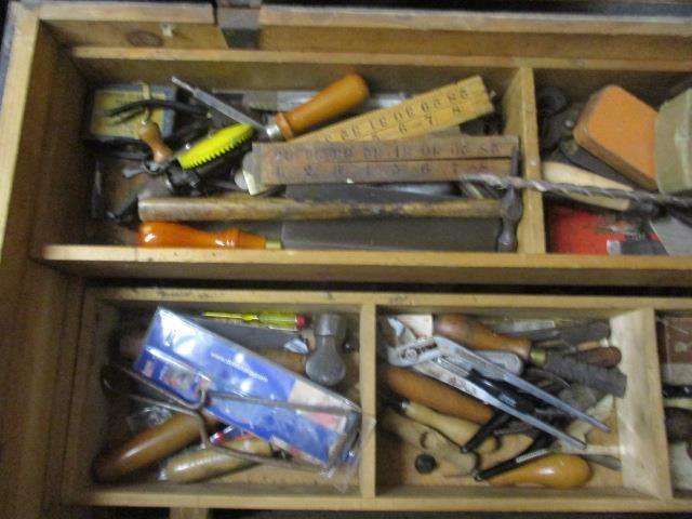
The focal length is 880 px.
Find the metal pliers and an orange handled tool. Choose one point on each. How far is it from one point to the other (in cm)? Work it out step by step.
Metal pliers: at (486, 383), depth ≈ 81.0 cm
Orange handled tool: at (200, 237), depth ≈ 77.5 cm
Offset in the image plane ≈ 28.9 cm
Depth offset = 81.0 - 77.5 = 3.5 cm
Straight-line distance = sqrt(offset in the image plane^2 + depth offset^2) = sqrt(28.9^2 + 3.5^2) = 29.1 cm
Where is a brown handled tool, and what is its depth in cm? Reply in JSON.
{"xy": [304, 208], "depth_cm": 75.9}
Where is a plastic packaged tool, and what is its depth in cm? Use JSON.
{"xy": [250, 393], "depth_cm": 79.0}
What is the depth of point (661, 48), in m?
0.78
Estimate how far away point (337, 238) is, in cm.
76.7
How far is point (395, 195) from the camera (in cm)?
77.4
